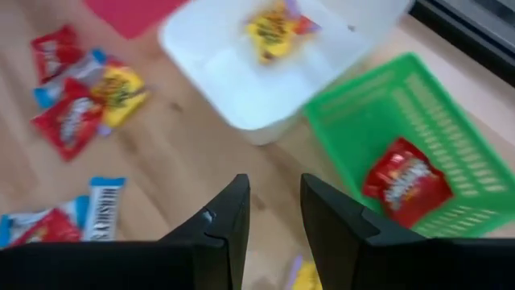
If you stood in front of the camera looking at it, would the crinkled red packet at 405,181 be on your left?
=> yes
Would the crinkled red packet at 405,181 be cut away before the middle if you cropped the photo bit by bit from its right side?
=> yes
Imagine wiping the image blank with a sideways stroke beginning at the right border. Does the yellow packet at 121,89 vanish ahead of the centre point?
=> no
If you read the photo like a line of Hebrew text, does the yellow packet at 121,89 come before or after the middle?
=> after
